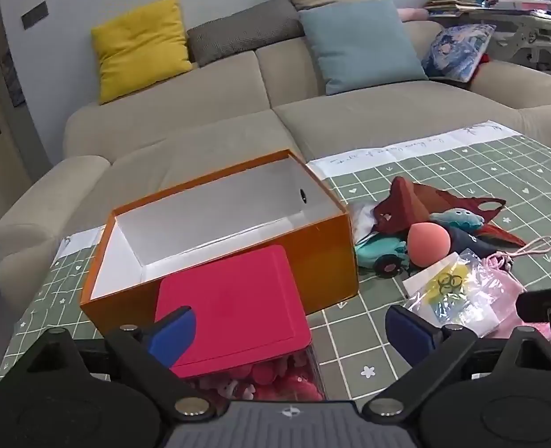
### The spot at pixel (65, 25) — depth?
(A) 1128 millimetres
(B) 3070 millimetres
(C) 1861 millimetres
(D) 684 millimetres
(A) 1128 millimetres

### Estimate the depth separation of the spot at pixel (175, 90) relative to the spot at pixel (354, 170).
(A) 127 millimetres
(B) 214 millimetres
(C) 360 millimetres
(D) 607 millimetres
(D) 607 millimetres

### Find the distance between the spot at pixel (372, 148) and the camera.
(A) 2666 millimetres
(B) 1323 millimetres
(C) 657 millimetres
(C) 657 millimetres

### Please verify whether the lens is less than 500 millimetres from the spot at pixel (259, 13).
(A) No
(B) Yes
(A) No

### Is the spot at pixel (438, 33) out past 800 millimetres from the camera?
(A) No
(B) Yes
(B) Yes

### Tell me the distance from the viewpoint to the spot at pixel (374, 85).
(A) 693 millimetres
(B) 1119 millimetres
(B) 1119 millimetres

